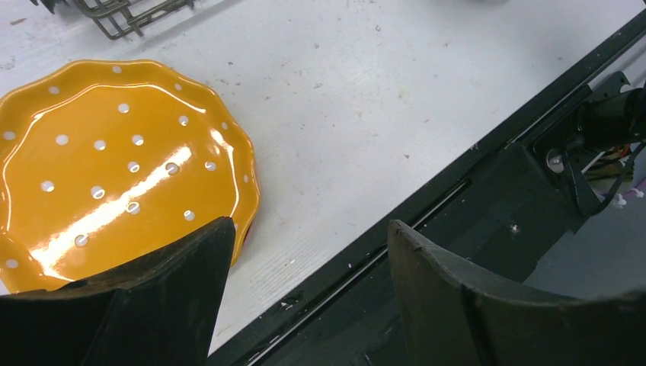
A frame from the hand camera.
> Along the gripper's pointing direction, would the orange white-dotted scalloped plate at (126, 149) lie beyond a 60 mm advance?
yes
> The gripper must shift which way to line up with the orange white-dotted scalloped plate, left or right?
left
